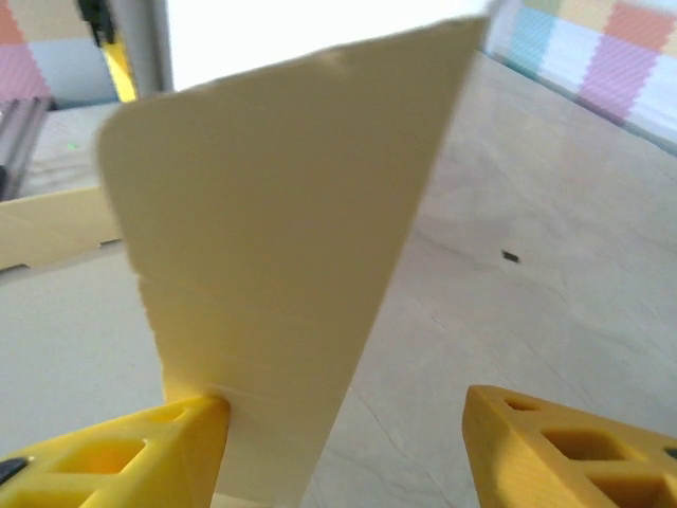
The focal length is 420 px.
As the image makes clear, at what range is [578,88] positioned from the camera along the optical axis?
60.1cm

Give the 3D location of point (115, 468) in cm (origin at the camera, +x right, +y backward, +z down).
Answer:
(-3.9, -7.3, 3.8)

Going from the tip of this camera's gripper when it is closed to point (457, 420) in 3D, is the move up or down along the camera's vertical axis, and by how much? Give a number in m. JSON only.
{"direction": "down", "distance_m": 0.065}

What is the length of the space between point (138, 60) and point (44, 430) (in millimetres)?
221

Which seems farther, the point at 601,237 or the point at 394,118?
the point at 601,237

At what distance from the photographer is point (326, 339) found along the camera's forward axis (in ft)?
0.269

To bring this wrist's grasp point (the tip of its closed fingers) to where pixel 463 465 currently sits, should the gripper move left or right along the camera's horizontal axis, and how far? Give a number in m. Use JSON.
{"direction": "right", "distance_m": 0.071}

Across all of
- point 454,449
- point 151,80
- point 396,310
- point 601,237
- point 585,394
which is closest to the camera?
point 151,80

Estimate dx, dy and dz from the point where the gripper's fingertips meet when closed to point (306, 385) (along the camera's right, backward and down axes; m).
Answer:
(-0.008, 0.001, -0.006)

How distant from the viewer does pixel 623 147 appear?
0.483 m

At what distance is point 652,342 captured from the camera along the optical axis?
0.941 feet

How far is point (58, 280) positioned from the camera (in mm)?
341

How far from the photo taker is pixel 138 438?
0.070 m

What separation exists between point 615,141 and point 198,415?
1.897 feet

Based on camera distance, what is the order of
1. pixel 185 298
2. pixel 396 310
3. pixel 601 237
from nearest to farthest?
pixel 185 298 → pixel 396 310 → pixel 601 237

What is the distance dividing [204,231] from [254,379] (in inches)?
1.53

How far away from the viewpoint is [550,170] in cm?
44.9

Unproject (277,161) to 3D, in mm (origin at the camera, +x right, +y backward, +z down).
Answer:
(-8, -61, -14)

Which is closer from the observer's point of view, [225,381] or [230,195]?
[230,195]

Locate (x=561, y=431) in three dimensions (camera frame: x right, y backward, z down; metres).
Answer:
(0.039, -0.070, 0.030)

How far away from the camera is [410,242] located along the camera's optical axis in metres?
0.368

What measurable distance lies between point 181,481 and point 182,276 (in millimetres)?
36

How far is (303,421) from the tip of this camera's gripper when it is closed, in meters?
0.013

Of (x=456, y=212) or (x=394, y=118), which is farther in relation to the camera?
(x=456, y=212)

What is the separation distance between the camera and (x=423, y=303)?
317 millimetres

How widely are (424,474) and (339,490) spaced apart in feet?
0.157

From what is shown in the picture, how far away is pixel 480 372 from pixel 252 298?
0.236 meters
